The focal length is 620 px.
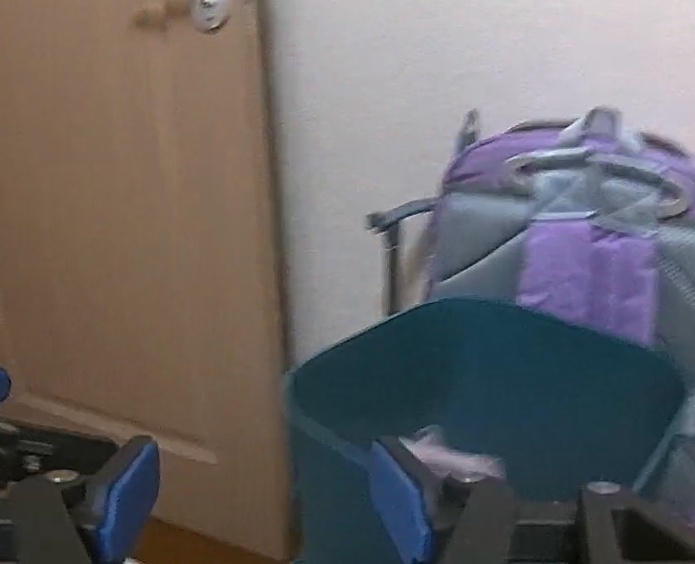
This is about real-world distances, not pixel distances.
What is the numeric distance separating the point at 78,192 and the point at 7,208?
20.1 cm

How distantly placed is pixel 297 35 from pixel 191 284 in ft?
1.315

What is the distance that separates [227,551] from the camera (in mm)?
1096

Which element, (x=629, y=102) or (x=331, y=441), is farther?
(x=629, y=102)

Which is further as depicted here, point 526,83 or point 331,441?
point 526,83

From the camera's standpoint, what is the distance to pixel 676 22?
53.9 cm

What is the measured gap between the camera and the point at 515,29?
0.647m

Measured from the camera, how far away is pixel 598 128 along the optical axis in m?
0.443

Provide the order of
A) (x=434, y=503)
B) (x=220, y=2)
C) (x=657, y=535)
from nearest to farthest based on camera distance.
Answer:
(x=657, y=535), (x=434, y=503), (x=220, y=2)

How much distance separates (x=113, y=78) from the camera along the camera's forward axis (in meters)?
0.836

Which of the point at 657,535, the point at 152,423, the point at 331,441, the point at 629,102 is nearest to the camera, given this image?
the point at 657,535

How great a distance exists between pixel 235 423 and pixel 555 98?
69.2 cm

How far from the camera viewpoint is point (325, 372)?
0.416 metres

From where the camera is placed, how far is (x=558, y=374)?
46.4cm

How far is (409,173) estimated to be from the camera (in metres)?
0.793

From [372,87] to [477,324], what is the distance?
0.410 m

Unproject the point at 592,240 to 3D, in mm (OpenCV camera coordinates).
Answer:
(193, -33, 459)

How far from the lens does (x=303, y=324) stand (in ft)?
3.250

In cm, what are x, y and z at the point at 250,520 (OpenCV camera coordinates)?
(-17.1, 43.7, 106.6)

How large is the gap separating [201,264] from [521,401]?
55.8 cm

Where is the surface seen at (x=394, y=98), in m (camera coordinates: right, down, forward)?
(0.063, -0.234, 0.769)

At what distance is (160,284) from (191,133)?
254 millimetres

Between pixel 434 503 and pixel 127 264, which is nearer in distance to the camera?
pixel 434 503
